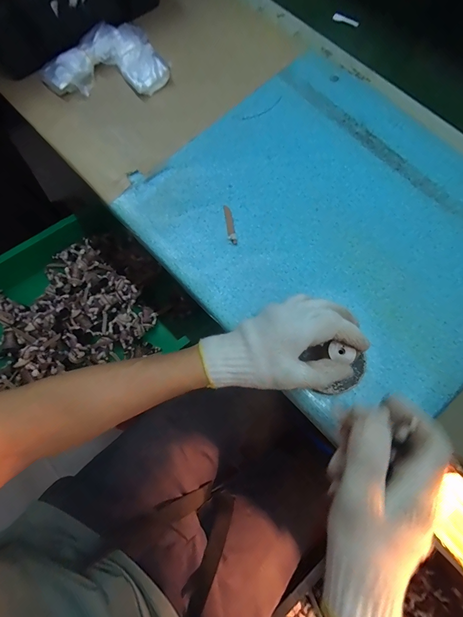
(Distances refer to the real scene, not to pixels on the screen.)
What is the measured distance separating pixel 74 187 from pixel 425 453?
4.396ft

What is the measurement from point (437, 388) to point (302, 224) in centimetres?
25.6

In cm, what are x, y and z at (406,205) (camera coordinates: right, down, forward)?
(23.6, -13.8, 41.5)

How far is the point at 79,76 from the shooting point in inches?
18.53

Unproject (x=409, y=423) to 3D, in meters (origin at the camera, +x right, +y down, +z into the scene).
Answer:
(0.144, 0.093, 0.248)

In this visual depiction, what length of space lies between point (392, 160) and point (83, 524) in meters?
0.64

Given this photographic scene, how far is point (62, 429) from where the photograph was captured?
30.0 cm

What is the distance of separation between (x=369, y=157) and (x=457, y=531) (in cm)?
45.8

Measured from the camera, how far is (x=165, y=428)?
49.2 centimetres

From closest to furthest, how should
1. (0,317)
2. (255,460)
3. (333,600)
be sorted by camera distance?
(333,600)
(255,460)
(0,317)

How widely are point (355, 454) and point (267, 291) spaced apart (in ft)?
0.69

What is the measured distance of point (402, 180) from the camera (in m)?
0.42

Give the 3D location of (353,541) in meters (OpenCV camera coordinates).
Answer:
(0.086, 0.164, 0.217)

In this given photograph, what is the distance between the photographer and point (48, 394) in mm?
293

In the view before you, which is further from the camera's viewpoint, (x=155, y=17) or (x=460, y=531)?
(x=155, y=17)

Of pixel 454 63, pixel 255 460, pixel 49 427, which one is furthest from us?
pixel 454 63

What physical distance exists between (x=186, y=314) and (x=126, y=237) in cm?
21.7

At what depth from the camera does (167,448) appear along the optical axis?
1.535 ft

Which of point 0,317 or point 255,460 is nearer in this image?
point 255,460

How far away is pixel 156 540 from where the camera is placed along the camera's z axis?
396 mm

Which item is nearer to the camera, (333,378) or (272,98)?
(333,378)

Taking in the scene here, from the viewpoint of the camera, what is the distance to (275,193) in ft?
1.40

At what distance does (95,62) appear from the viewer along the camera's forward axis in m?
0.47
